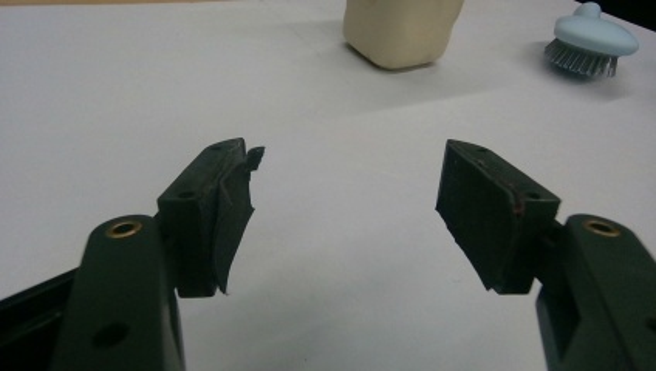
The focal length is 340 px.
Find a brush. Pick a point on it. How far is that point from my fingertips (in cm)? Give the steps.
Where the fingertips would meet: pixel (343, 171), depth ≈ 10.8 cm
Brush: pixel (587, 48), depth ≈ 31.6 cm
Ahead = object depth - fingertip depth = 31.6 - 10.8 = 20.8 cm
Right of the fingertips ≈ 24.1 cm
Down from the fingertips ≈ -12.6 cm
Distance = √(ahead² + right² + down²) = √(20.8² + 24.1² + (-12.6)²) = 34.2 cm
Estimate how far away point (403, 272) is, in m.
0.156
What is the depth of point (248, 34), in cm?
32.6
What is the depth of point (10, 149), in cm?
18.2
